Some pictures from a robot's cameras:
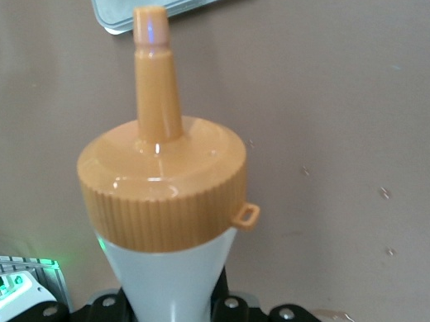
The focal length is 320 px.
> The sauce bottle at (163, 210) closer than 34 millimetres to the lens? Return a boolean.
false
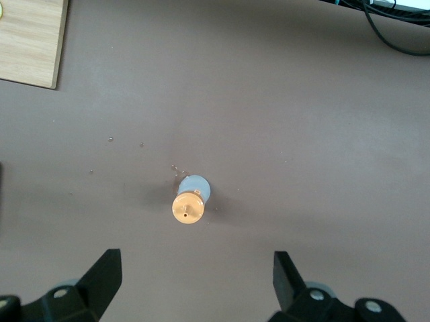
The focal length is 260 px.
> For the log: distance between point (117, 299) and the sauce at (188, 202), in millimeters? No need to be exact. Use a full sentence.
A string stretched from point (117, 299) to the sauce at (188, 202) would measure 366 millimetres.
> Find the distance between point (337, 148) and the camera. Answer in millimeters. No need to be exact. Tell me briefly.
Point (337, 148) sits 587 millimetres from the camera.
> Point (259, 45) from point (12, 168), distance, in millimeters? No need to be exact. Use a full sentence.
Taking depth into account, point (259, 45) and point (12, 168) are 613 millimetres apart.
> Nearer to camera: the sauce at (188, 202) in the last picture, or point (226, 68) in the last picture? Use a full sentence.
Of the sauce at (188, 202) in the last picture and point (226, 68) in the last picture, nearest the camera position is the sauce at (188, 202) in the last picture.
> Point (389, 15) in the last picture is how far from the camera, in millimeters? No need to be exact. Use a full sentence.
The distance between the lens and point (389, 15) in the last picture is 563 millimetres.
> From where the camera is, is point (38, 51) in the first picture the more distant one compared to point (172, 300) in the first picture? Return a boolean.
true
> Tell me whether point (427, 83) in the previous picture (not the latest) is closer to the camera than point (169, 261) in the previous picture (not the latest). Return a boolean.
false
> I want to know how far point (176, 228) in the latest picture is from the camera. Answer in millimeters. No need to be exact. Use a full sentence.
The range from the camera to point (176, 228) in the latest picture is 597 millimetres.
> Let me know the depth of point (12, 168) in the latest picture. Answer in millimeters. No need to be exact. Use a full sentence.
Relative to the camera, point (12, 168) in the latest picture sits at a depth of 579 millimetres.
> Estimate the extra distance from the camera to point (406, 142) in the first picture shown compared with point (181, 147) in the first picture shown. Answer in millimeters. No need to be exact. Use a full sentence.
From the camera, point (406, 142) in the first picture shown is more distant than point (181, 147) in the first picture shown by 242 millimetres.
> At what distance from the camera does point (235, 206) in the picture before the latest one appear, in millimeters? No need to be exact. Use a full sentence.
The camera depth at point (235, 206) in the picture before the latest one is 90 millimetres.
